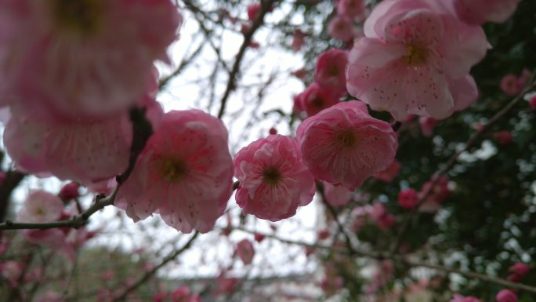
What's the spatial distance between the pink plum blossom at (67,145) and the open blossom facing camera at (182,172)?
Close to 1.0 inches.
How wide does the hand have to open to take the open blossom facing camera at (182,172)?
Something like 1.0 inches.
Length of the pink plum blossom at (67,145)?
Probably 0.9 inches.
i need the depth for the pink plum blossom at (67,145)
The pink plum blossom at (67,145) sits about 3.6 inches away.
